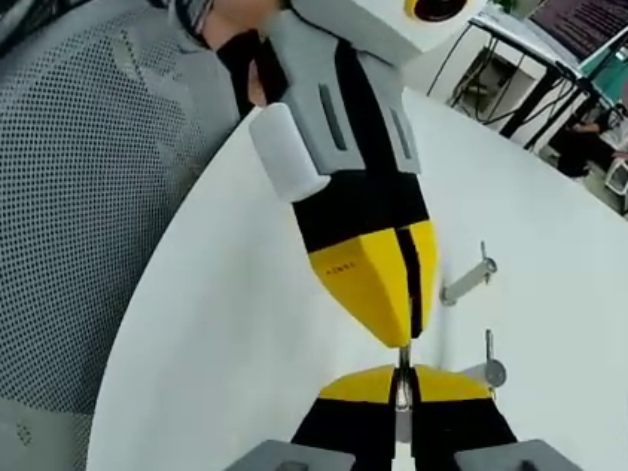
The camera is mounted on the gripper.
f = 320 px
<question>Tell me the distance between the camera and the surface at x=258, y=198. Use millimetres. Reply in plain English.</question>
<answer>About 268 millimetres from the camera.</answer>
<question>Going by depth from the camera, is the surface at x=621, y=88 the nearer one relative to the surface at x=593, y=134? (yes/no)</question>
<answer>Yes</answer>
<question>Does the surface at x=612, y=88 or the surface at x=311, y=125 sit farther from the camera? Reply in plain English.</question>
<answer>The surface at x=612, y=88 is deeper.</answer>
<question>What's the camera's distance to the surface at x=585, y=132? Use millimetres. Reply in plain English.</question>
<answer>1456 millimetres from the camera.</answer>
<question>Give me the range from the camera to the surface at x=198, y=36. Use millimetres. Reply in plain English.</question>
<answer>139 millimetres, roughly.</answer>
